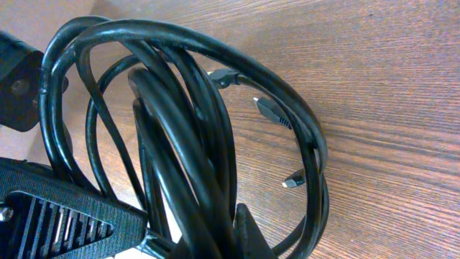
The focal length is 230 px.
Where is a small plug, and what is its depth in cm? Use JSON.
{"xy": [270, 110], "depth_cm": 22.5}
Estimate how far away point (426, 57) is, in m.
0.175
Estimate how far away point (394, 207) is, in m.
0.158
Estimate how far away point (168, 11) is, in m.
0.455
